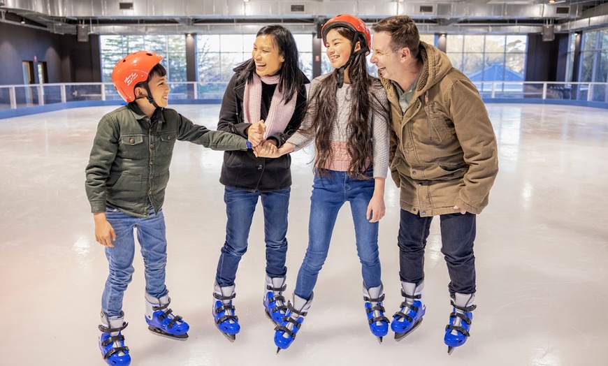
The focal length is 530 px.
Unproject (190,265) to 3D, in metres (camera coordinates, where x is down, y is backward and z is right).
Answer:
(0.48, -3.06, -0.65)

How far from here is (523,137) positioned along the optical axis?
8867 millimetres

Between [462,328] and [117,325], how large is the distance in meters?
1.32

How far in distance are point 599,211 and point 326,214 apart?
3.21 m

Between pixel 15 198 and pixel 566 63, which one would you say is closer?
pixel 15 198

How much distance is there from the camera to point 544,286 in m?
2.78

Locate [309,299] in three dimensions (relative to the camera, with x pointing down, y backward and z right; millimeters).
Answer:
(464, -2125, 21)

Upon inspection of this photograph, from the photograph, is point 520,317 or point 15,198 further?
point 15,198

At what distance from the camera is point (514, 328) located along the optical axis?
2303 mm

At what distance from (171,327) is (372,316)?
82 cm

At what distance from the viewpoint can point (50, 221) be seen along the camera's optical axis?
3.99 meters

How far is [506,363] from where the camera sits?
2.01 m

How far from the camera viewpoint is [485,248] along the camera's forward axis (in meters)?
3.39

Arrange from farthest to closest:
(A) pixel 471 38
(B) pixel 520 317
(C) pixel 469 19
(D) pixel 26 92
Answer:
(A) pixel 471 38, (C) pixel 469 19, (D) pixel 26 92, (B) pixel 520 317

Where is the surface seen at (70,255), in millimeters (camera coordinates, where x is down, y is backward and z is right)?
(441, -3246, -1421)

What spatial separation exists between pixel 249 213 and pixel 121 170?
1.74ft

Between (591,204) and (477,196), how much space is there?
10.6 ft

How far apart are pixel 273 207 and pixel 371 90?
623 millimetres

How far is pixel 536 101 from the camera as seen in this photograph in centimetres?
1811

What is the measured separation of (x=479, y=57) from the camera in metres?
30.3

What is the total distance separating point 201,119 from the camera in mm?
11906

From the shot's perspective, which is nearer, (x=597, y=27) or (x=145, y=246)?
(x=145, y=246)

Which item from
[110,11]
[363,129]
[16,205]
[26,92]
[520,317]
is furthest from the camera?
[110,11]
